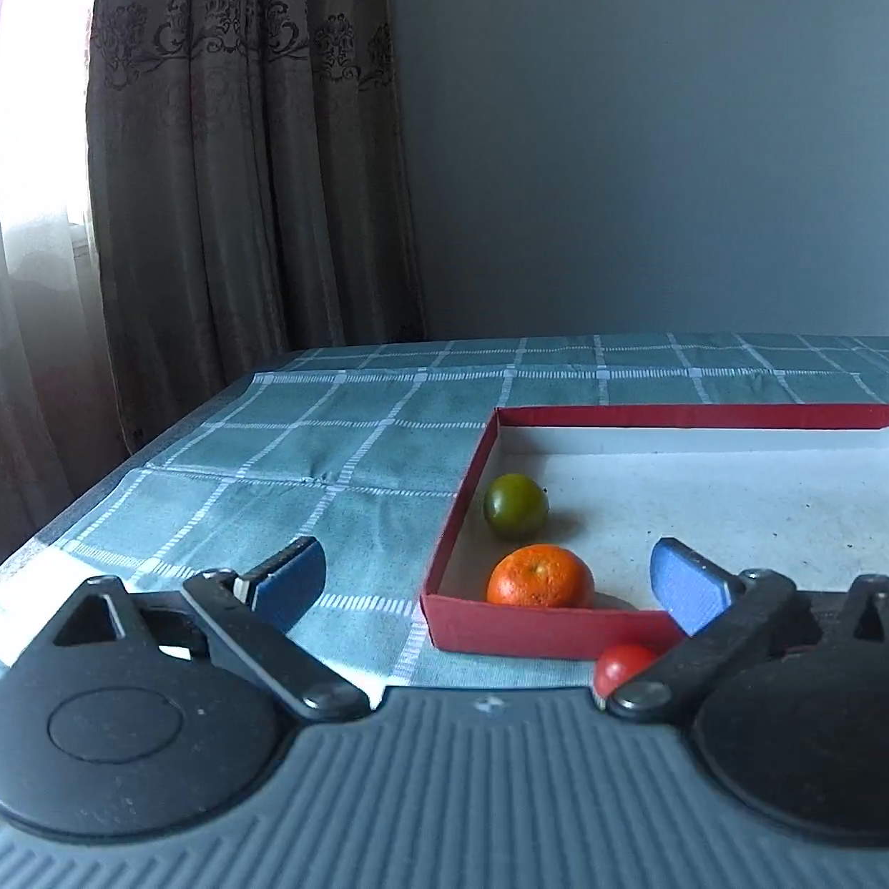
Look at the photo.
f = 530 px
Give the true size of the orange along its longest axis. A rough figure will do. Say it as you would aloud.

Four centimetres

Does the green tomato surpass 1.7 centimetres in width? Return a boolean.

True

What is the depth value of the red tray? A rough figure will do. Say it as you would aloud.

Nineteen centimetres

